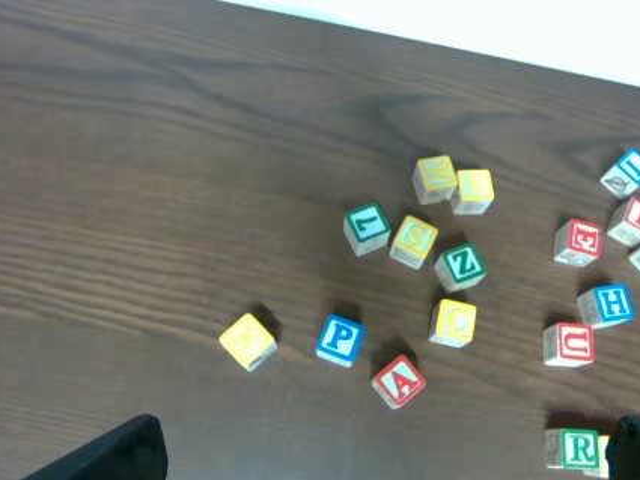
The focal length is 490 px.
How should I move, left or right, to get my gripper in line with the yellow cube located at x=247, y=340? Left
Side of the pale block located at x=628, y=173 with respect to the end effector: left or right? Right
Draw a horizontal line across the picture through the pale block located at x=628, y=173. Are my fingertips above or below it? Below
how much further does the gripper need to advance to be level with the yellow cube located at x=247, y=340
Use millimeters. 235 mm
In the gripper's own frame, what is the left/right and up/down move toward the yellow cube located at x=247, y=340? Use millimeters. 101 mm left and 136 mm down
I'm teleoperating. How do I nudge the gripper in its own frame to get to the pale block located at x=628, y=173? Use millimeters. 229 mm right, 46 mm down and 379 mm forward
